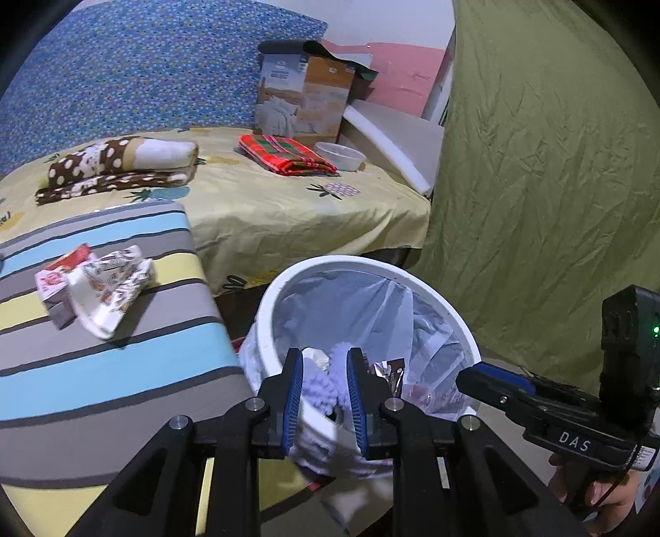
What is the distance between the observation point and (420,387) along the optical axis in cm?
29.2

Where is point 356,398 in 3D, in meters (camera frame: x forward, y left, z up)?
(0.088, -0.011, -0.040)

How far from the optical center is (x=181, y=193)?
49.9cm

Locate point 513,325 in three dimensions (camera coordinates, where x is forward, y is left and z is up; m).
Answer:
(0.845, -0.776, -0.147)

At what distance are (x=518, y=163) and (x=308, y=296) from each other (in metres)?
0.91

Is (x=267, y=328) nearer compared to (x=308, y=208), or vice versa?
(x=267, y=328)

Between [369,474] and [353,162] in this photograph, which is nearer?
[369,474]

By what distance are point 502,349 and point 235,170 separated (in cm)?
124.2

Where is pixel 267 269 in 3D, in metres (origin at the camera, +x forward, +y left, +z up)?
(0.604, 0.146, 0.050)

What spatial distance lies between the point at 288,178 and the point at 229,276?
1.193 ft

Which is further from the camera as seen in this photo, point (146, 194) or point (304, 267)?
point (146, 194)

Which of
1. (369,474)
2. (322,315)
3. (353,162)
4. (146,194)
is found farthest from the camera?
(353,162)

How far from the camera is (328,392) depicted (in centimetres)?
19.8

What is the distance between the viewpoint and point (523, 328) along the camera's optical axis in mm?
822

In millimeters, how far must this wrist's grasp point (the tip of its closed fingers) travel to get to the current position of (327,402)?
88

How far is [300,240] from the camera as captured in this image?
0.61 metres

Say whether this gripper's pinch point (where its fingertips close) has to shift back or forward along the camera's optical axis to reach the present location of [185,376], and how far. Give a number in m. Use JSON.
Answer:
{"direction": "forward", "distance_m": 0.025}

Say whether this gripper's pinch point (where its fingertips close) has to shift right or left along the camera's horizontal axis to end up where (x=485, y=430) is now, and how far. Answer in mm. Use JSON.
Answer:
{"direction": "right", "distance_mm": 49}

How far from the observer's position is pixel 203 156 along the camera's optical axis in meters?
0.73

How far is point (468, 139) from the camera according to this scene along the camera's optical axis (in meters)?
0.73

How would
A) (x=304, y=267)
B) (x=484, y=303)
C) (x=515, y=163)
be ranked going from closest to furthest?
(x=304, y=267) < (x=515, y=163) < (x=484, y=303)

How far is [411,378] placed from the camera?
0.34 meters

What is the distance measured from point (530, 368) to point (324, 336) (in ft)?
3.59

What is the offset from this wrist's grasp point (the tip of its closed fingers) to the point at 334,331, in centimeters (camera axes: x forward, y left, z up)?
(21.3, -1.0, -2.2)

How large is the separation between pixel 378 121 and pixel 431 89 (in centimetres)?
32.2

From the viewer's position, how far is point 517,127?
0.58m

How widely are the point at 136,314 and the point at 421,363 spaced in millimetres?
339
